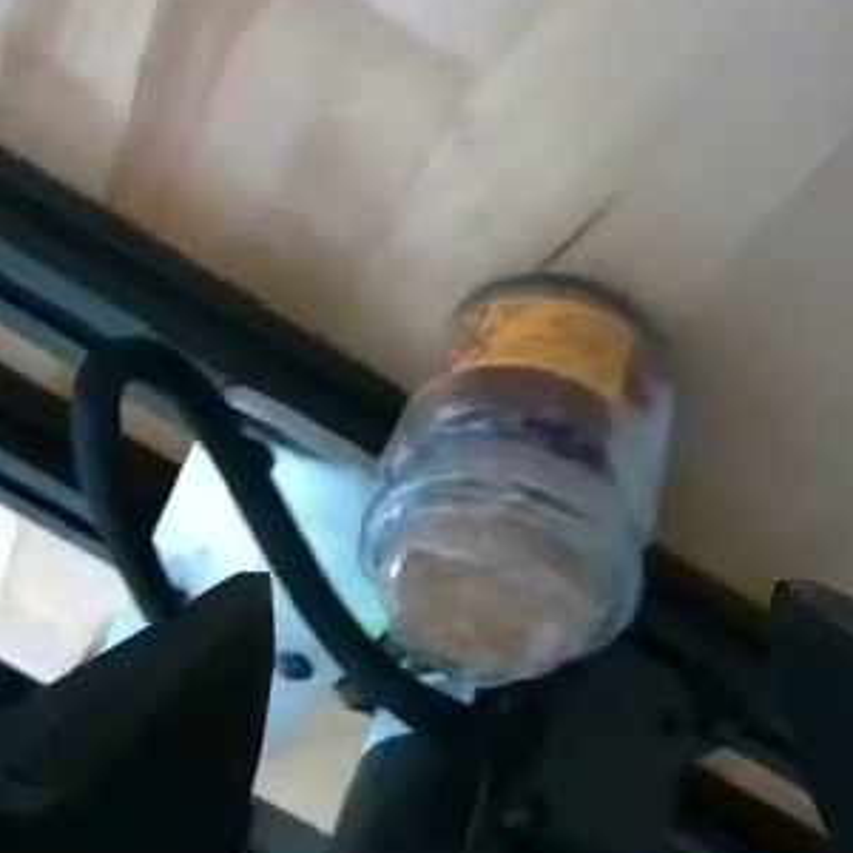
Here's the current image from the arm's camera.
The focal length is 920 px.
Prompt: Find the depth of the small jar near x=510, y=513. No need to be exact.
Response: 13cm, roughly.

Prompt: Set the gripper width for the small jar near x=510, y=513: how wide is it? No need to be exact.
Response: Something like 4cm.

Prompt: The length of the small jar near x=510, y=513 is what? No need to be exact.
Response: Estimated 7cm.

